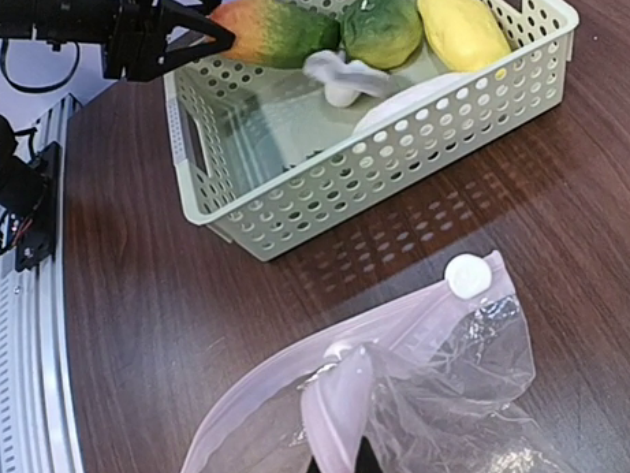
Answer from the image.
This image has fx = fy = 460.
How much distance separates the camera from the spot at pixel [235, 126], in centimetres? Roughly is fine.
around 44 cm
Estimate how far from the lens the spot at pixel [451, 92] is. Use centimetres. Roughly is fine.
around 26 cm
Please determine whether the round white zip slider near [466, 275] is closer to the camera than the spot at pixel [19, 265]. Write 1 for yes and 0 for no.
1
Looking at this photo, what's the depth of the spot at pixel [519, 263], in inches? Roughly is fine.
around 11 in
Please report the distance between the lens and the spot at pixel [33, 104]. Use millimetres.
around 640 mm
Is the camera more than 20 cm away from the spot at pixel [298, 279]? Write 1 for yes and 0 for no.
1
